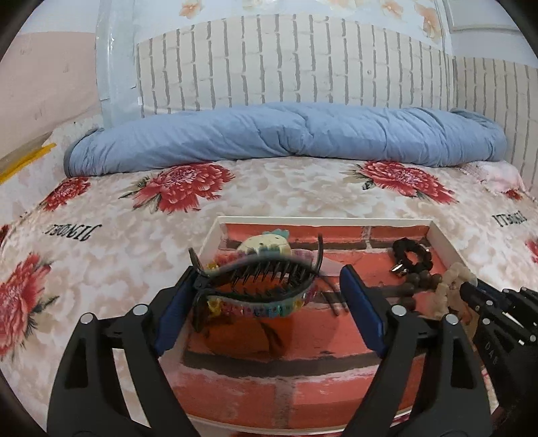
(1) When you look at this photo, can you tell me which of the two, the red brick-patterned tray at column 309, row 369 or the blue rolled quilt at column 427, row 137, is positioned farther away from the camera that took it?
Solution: The blue rolled quilt.
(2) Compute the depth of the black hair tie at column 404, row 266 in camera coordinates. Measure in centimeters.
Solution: 21.1 cm.
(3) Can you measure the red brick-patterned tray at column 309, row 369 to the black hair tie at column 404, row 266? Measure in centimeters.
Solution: 16.6 cm.
